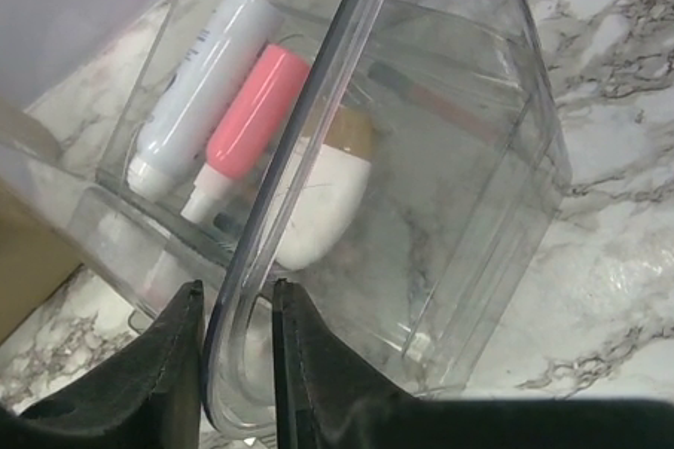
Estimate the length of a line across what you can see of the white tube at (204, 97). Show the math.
Actual size: about 4.0 cm
Edge pixels: (174, 81), (226, 110)
Size in pixels = sqrt((226 - 174)^2 + (110 - 81)^2) = 60 px
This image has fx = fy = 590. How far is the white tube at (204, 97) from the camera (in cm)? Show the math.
Distance from the camera = focal length * actual size / size in pixels = 590 * 4.0 / 60 = 39.3 cm
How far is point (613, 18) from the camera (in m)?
0.40
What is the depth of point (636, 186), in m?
0.37
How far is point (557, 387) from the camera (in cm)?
37.3
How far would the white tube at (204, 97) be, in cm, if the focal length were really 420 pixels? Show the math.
Distance from the camera = focal length * actual size / size in pixels = 420 * 4.0 / 60 = 28.0 cm
